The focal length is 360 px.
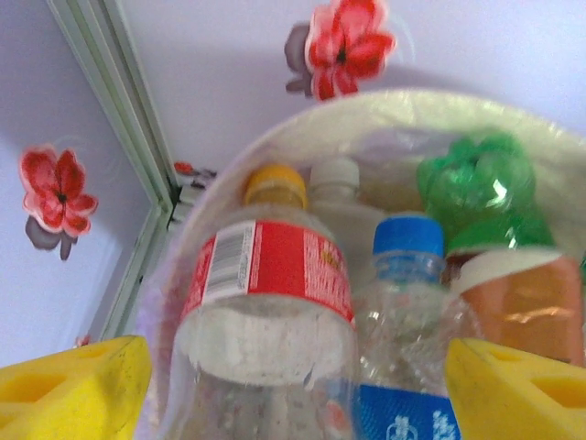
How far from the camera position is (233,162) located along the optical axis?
166mm

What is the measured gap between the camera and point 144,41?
12.51 inches

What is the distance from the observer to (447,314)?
0.134 meters

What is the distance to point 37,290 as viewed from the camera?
0.312m

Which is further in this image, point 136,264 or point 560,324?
point 136,264

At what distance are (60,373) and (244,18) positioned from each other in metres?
0.288

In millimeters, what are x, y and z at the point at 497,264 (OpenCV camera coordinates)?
(86, 19, 150)

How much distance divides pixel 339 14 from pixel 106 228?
1.075ft

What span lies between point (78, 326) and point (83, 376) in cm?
38.4

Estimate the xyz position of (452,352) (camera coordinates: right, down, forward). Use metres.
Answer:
(0.038, 0.031, 0.085)

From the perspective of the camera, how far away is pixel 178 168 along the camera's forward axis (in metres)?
0.486

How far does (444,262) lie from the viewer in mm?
155

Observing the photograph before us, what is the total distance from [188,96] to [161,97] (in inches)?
1.19

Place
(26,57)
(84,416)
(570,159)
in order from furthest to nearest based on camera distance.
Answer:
(26,57) > (570,159) > (84,416)

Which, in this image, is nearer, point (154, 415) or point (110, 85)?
point (154, 415)

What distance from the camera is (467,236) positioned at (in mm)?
185

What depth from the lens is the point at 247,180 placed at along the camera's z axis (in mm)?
176

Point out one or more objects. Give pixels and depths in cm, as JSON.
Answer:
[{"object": "red label", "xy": [270, 270], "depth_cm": 11.5}, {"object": "blue-capped bottle", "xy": [407, 276], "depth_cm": 14.5}, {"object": "bin", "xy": [430, 100], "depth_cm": 20.3}]
